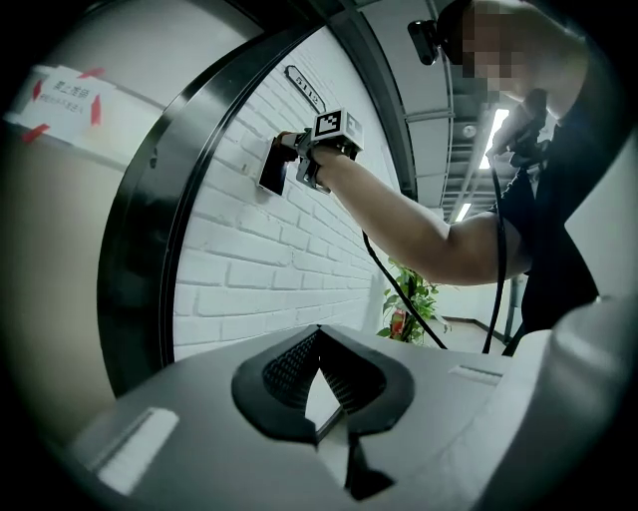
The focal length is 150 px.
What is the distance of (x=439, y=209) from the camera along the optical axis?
335.3cm

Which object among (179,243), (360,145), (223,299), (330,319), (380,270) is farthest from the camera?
(380,270)

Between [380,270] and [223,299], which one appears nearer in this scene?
[223,299]

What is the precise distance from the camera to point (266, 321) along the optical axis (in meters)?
0.38

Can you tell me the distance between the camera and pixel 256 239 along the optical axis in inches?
13.91

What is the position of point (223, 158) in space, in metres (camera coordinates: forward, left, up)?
(0.263, 0.208, 0.209)

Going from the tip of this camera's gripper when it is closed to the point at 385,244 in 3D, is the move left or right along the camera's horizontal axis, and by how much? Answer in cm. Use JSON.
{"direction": "right", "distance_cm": 10.5}

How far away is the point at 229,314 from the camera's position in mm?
299

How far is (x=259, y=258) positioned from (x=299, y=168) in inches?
9.25

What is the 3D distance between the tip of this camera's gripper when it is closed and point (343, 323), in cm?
78.3

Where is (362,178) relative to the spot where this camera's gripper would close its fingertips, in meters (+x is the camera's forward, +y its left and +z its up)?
(0.124, -0.065, 0.182)

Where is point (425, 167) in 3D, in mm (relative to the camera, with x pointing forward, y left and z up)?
(2206, -1948, 1600)

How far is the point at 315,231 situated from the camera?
54.9 centimetres

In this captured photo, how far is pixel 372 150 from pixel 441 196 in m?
2.92

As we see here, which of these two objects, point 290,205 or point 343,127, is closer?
point 343,127

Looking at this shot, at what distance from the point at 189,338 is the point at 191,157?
340 mm

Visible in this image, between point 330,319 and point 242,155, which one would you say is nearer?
point 242,155

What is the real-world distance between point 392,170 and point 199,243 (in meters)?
2.45

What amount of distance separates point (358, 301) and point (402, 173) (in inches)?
134.38

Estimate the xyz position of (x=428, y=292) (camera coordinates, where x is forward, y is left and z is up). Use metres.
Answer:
(1.178, -0.995, -0.356)

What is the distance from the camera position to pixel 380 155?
1.52 m

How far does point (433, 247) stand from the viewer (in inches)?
7.92

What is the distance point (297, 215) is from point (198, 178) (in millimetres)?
294

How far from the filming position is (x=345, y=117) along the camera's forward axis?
0.697 feet

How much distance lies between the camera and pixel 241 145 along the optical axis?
0.29m

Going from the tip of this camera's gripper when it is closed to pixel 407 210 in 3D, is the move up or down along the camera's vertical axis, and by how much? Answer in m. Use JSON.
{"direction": "up", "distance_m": 0.122}

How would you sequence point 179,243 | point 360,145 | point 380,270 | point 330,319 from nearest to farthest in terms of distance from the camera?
point 179,243
point 360,145
point 330,319
point 380,270
